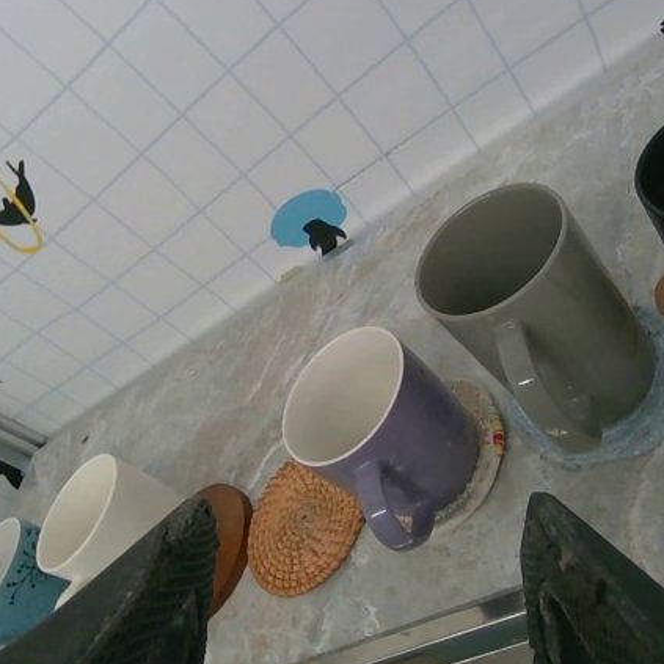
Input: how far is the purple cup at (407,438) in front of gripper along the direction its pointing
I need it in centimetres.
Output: About 18 centimetres.
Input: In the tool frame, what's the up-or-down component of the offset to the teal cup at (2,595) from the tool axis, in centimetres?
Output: Down 29 centimetres.
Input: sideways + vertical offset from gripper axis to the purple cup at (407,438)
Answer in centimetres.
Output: Right 2 centimetres, down 13 centimetres.
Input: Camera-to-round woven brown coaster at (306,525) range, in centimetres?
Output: About 42 centimetres.
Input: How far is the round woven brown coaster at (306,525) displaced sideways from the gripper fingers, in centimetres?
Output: Left 4 centimetres.
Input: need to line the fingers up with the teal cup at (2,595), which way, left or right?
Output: Left.
